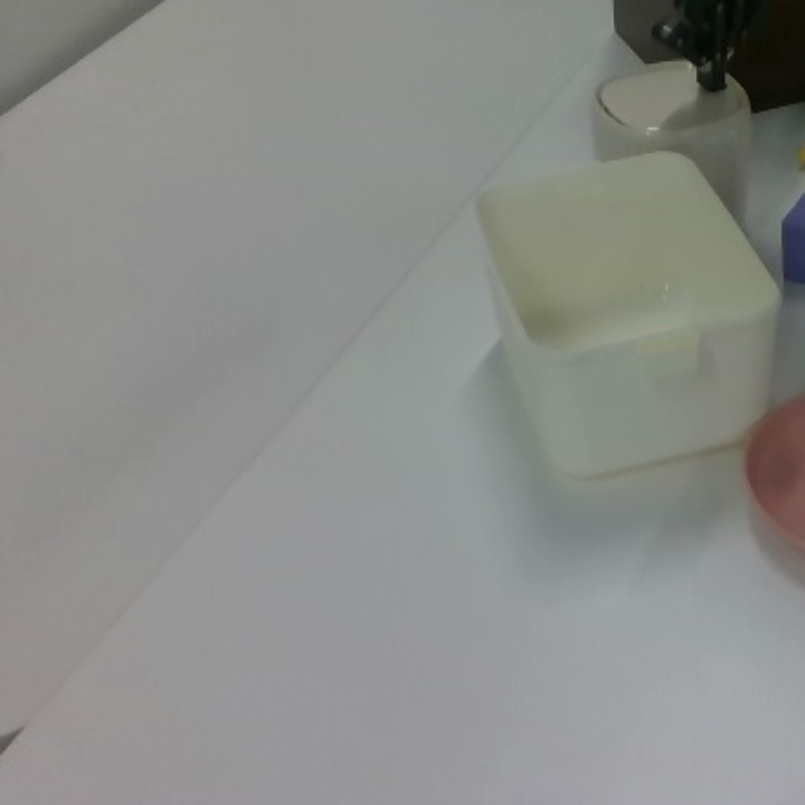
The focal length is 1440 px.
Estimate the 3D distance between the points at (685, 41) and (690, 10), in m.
0.03
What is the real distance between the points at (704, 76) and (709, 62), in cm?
2.0
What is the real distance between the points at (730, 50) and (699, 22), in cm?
6.2
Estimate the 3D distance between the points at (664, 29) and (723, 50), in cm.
8.1
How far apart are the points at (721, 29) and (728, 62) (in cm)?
5.3
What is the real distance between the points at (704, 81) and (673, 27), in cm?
9.3
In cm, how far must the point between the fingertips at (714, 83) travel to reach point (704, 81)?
1.7
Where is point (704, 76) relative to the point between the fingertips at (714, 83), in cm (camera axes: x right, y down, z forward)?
-1.0, -0.3, -2.2
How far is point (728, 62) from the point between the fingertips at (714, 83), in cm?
3.1
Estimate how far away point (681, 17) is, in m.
1.17
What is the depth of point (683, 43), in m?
1.18
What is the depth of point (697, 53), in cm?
120.1
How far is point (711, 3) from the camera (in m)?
1.18
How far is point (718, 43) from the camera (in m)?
1.21
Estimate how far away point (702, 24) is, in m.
1.19
